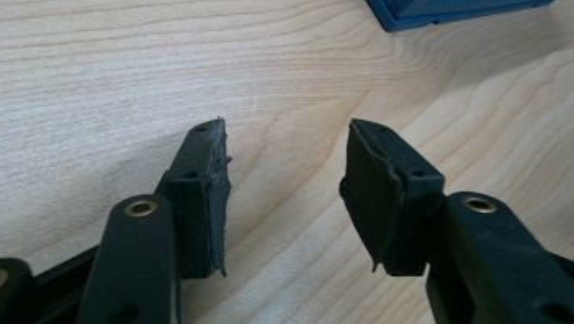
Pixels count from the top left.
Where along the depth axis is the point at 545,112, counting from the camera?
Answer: Approximately 24.9 centimeters
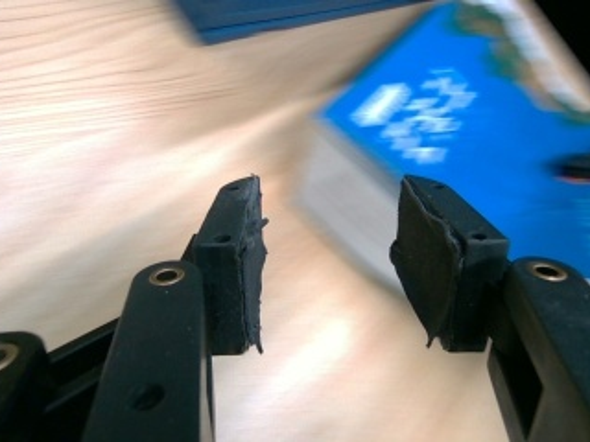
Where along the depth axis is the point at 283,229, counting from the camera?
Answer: Approximately 16.1 centimeters
